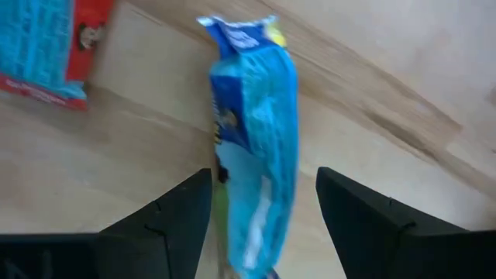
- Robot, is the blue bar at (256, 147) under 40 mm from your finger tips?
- Yes.
